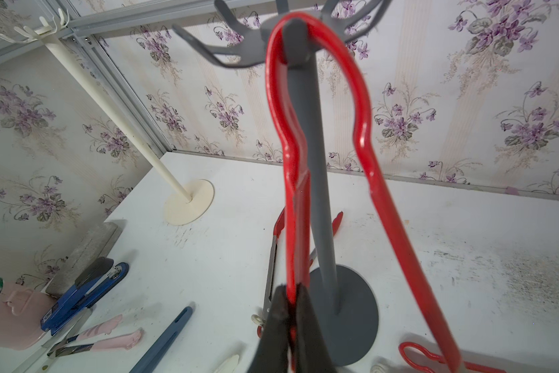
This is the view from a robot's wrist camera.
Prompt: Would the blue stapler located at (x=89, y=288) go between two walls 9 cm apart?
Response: Yes.

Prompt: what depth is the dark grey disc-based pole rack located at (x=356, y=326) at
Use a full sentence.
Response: Along the camera's viewing axis, the dark grey disc-based pole rack located at (x=356, y=326) is 35.9 cm out.

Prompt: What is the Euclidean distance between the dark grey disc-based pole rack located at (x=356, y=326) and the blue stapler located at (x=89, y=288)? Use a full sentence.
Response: distance from the dark grey disc-based pole rack located at (x=356, y=326) to the blue stapler located at (x=89, y=288) is roughly 53.6 cm

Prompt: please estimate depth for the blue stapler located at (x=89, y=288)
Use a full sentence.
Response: In camera coordinates, the blue stapler located at (x=89, y=288) has a depth of 46.8 cm.

